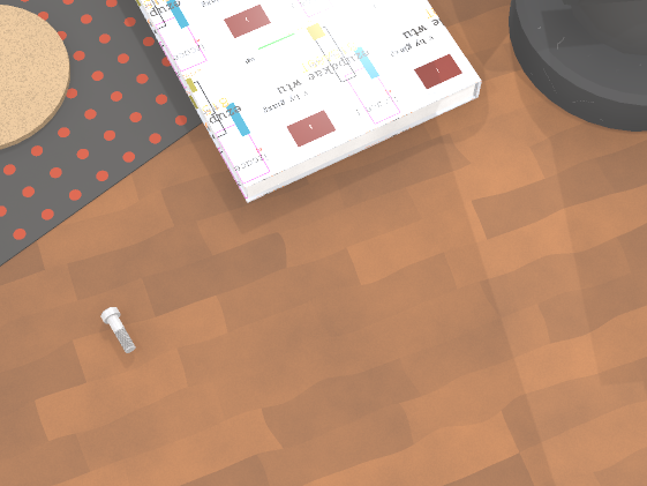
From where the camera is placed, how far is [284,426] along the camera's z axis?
58.2 cm

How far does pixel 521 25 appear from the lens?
2.122 ft

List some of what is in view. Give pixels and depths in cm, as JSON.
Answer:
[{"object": "bolt", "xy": [118, 328], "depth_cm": 59.8}]

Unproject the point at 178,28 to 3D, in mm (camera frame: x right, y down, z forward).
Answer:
(-82, -122, 663)

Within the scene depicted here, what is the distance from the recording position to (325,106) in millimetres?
640

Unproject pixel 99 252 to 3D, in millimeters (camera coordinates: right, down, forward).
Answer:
(-119, 5, 624)

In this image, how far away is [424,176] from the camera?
0.642 metres

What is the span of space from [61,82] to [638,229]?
33.2cm

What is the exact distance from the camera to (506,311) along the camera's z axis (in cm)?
60.8

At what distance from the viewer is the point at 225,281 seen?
0.617 metres

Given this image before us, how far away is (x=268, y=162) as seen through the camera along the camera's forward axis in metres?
0.625

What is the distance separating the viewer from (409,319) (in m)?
0.606

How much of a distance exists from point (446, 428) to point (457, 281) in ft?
0.266
